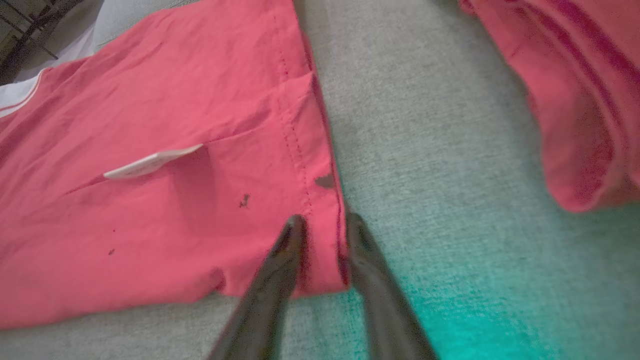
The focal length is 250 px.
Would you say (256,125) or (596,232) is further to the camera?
(256,125)

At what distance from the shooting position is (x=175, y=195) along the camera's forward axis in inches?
4.72

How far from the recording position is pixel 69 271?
0.121 meters

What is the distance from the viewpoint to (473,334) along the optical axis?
7.7 cm

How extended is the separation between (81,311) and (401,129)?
174 mm

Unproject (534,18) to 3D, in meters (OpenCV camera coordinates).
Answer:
(0.063, -0.054, 0.069)

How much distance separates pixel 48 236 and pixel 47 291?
1.34 inches

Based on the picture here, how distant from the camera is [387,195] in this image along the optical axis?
99 millimetres

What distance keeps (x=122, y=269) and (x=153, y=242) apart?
19 mm

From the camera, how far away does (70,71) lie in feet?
0.690

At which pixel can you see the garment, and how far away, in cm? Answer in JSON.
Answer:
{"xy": [175, 100], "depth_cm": 14.7}

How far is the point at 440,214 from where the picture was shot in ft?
0.298

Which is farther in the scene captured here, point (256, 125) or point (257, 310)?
point (256, 125)

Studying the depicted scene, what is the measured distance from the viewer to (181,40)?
6.68 inches

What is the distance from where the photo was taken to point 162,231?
0.116 metres

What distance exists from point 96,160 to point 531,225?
8.68 inches

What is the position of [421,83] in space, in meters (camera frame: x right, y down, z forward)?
(0.046, -0.054, 0.112)

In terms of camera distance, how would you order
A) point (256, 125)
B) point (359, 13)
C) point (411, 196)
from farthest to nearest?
point (359, 13) → point (256, 125) → point (411, 196)
